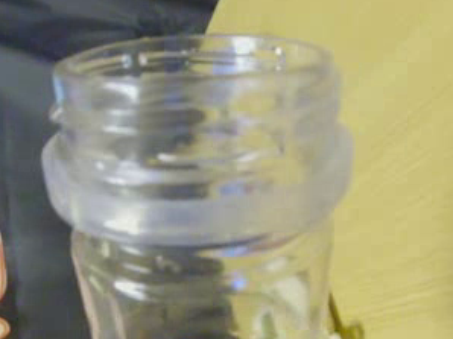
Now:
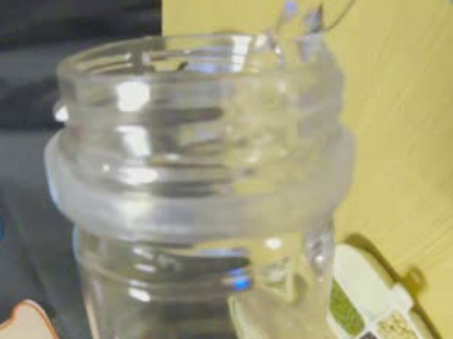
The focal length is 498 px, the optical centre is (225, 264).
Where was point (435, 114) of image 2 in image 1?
[436, 197]
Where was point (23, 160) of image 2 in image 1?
[33, 87]
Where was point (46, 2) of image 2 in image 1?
out of view
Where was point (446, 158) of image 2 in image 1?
[427, 239]
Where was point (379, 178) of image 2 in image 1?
[357, 232]
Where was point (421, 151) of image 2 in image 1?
[408, 223]
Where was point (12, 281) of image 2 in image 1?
out of view
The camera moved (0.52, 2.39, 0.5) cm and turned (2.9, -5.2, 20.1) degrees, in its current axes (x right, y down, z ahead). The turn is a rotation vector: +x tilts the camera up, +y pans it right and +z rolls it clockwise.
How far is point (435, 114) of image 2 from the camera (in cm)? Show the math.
In image 1: (436, 197)
Lens distortion: too large to triangulate
Depth by eye ≈ 26.2 cm
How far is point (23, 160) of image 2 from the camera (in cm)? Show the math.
In image 1: (33, 87)
Lens distortion: too large to triangulate
Depth by eye ≈ 82.7 cm
